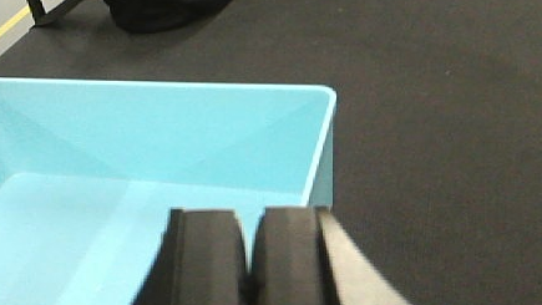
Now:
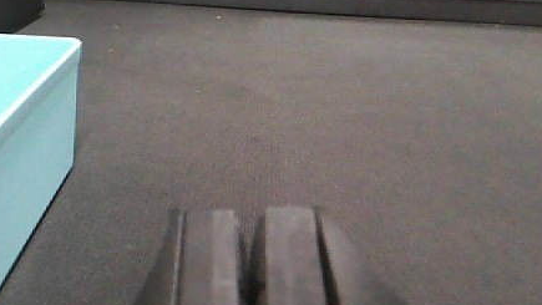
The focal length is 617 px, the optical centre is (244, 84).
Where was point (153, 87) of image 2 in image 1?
[396, 68]
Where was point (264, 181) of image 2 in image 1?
out of view
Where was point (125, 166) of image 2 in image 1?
[385, 202]
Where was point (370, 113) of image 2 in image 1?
out of view
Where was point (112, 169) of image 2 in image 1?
[373, 208]
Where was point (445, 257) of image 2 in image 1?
out of view
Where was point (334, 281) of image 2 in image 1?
on the gripper
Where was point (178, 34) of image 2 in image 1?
out of view
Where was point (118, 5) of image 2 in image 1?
out of view
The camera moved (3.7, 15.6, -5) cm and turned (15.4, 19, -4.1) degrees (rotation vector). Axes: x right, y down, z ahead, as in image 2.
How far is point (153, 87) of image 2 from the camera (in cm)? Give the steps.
Same point in image 1: (396, 68)
Lens distortion: small
Corrected for the turn = (396, 68) rotated by (-15.4, -19, 4.1) degrees = (183, 240)
Shift in y = 240 - 87 = 153 px
Pixels from centre = 240 - 84 = 156 px
Depth = (focal length × move down - pixels from centre × move ahead) / shift = (617 × 15.6 - 156 × (-5)) / 153 = (9625.2 - (-780)) / 153 = 10405.2 / 153 = 68.0 cm
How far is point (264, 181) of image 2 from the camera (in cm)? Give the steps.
Same point in image 1: out of view, so can't triangulate
Estimated depth ≈ 49.0 cm
